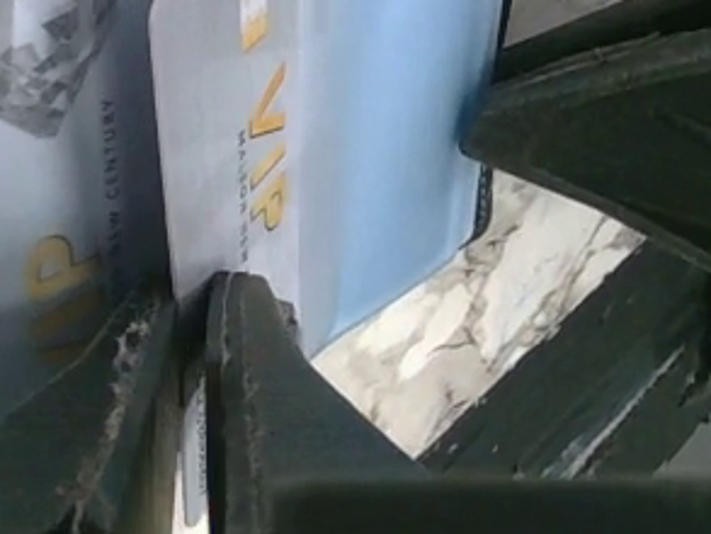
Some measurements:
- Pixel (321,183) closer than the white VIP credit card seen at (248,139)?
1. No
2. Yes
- 1
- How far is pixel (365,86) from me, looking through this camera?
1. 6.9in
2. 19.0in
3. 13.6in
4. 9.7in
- 1
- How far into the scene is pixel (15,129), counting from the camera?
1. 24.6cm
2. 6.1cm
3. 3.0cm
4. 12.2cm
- 4
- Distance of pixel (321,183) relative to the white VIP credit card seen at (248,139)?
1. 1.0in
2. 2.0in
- 1
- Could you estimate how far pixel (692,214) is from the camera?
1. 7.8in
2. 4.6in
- 1
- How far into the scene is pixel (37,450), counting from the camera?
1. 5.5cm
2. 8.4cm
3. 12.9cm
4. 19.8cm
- 2
